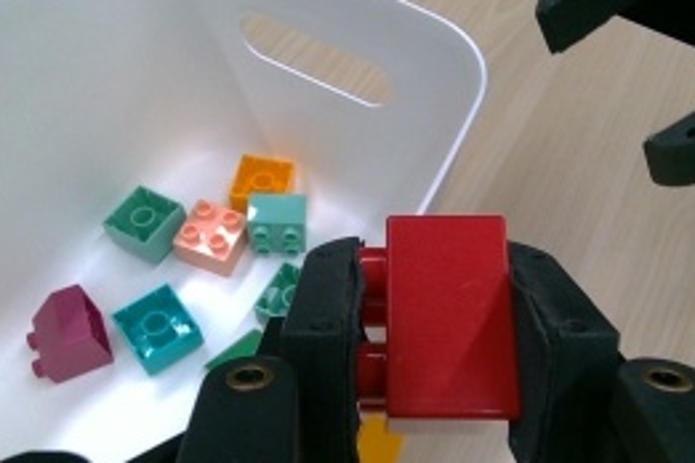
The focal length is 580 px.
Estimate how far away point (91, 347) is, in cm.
27.2
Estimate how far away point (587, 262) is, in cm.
35.9
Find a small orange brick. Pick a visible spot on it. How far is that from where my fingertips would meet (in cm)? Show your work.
Where the fingertips would meet: at (426, 299), depth ≈ 11.4 cm
Small orange brick: at (211, 240), depth ≈ 31.1 cm
Ahead = object depth - fingertip depth = 31.1 - 11.4 = 19.7 cm
Right of the fingertips ≈ -9.9 cm
Down from the fingertips ≈ -1.8 cm
Straight-line distance = √(ahead² + right² + down²) = √(19.7² + (-9.9)² + (-1.8)²) = 22.1 cm
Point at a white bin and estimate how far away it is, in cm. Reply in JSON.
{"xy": [89, 89], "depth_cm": 27.4}
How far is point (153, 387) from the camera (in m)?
0.290
